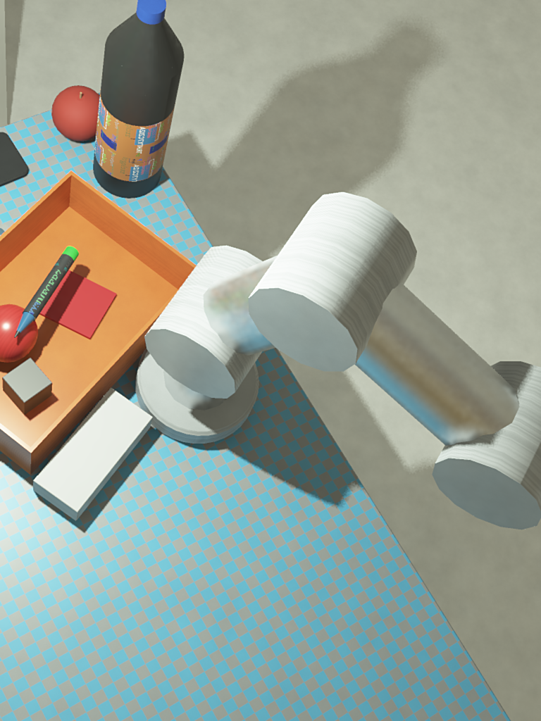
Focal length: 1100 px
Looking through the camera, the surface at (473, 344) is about 7.0 ft away.
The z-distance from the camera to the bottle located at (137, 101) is 4.0 ft.
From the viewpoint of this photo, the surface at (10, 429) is 4.1 ft away.
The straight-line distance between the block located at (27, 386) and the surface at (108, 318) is 0.5 ft.
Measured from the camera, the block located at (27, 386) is 4.1 ft away.
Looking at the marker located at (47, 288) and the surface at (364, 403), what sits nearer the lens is the marker located at (47, 288).
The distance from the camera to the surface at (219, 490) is 4.2 ft.
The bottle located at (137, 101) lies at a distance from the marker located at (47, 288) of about 0.8 ft.
